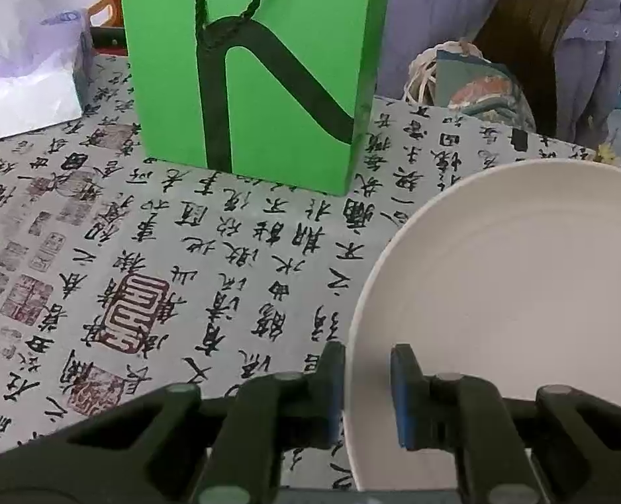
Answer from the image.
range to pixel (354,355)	160mm.
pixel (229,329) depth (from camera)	317mm.
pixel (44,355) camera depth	298mm.
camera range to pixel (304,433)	99mm.
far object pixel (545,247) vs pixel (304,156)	Pixel (304,156).
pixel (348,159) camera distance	361mm.
